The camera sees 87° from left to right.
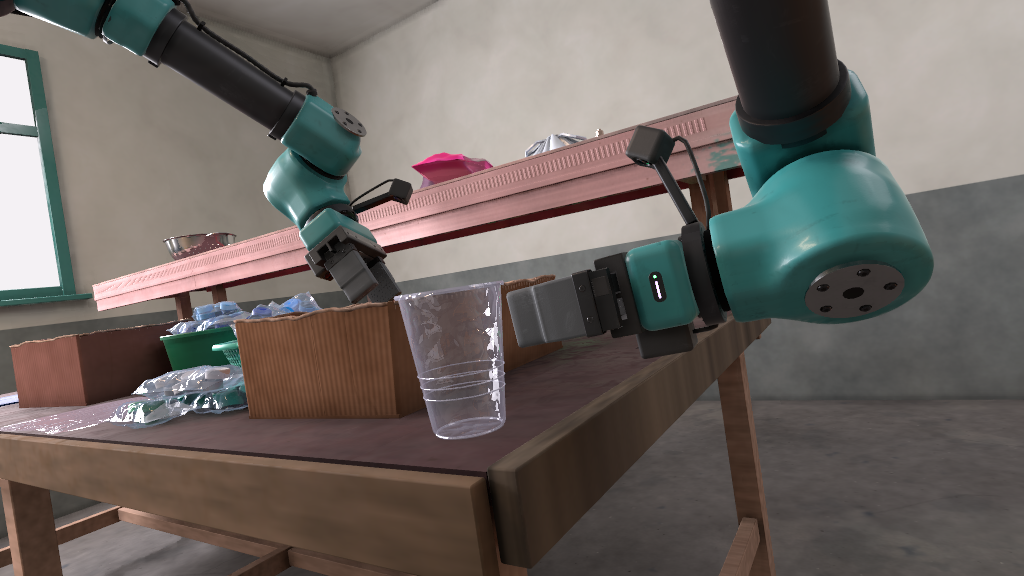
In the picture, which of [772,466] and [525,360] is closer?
[525,360]

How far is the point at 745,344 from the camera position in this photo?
95.4cm

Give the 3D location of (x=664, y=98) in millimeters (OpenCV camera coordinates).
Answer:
(807, -1002, 2876)

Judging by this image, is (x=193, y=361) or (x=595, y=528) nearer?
(x=193, y=361)

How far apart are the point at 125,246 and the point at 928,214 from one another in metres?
3.88

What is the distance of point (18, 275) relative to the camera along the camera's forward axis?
2.51 metres

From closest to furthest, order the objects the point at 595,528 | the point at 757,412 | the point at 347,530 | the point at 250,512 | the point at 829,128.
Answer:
1. the point at 829,128
2. the point at 347,530
3. the point at 250,512
4. the point at 595,528
5. the point at 757,412

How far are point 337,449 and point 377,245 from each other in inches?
12.88

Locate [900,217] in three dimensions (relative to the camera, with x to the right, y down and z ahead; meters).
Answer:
(0.207, -0.038, 0.290)

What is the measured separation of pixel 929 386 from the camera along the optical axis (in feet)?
7.79

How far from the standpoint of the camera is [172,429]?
26.20 inches

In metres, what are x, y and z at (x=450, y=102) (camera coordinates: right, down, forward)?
(-0.411, -1.240, 3.635)

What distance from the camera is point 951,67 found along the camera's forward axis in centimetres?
224.0

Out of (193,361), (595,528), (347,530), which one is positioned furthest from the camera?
(595,528)

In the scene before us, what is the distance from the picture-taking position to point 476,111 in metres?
3.53

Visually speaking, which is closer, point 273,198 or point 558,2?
point 273,198

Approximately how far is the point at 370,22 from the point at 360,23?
0.225ft

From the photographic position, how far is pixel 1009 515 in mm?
1391

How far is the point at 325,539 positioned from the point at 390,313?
208 millimetres

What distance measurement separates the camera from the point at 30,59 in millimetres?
2621

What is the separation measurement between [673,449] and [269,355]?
1.95 meters

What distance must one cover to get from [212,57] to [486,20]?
3174mm

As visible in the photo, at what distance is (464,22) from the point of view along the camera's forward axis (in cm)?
351.7
